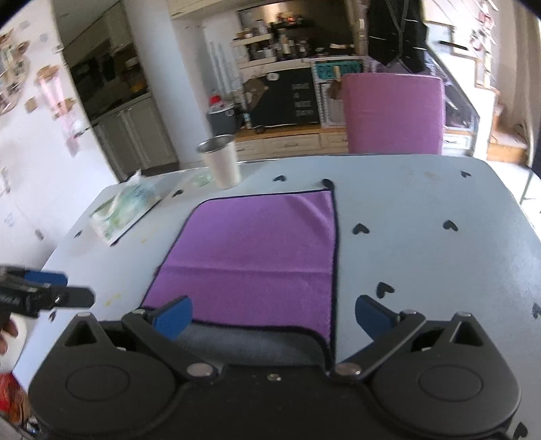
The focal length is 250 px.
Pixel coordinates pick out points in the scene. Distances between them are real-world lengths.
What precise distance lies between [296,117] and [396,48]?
1.017 metres

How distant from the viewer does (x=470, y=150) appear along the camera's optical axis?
5.600 feet

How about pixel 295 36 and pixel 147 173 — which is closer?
pixel 295 36

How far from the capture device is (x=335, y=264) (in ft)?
1.126

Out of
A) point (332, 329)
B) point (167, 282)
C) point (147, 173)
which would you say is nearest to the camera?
point (332, 329)

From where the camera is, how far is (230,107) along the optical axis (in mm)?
2015

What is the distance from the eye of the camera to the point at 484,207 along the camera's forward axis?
35.3 centimetres

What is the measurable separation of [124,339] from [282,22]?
2142 millimetres

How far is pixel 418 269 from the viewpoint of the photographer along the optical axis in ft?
1.013

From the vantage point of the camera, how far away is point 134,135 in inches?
87.94

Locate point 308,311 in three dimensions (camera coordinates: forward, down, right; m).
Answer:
(0.301, 0.094, 0.040)

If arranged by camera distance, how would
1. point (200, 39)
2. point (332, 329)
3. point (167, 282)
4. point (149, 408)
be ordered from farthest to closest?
1. point (200, 39)
2. point (167, 282)
3. point (332, 329)
4. point (149, 408)

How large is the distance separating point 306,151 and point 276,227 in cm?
180.7

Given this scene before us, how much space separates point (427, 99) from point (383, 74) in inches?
14.42

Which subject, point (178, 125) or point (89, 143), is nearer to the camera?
point (89, 143)

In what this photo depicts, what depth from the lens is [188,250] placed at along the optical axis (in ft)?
1.390

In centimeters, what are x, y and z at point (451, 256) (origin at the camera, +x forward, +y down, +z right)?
(30.7, 3.2, 26.2)

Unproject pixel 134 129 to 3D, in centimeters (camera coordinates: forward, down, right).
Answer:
(217.7, -110.4, -149.0)

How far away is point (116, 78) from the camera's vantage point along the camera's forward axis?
2.103 m

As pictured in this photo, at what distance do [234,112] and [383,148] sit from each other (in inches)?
53.50

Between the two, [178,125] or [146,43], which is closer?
[146,43]

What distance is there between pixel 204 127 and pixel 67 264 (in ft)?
6.347

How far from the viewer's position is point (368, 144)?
1644 millimetres
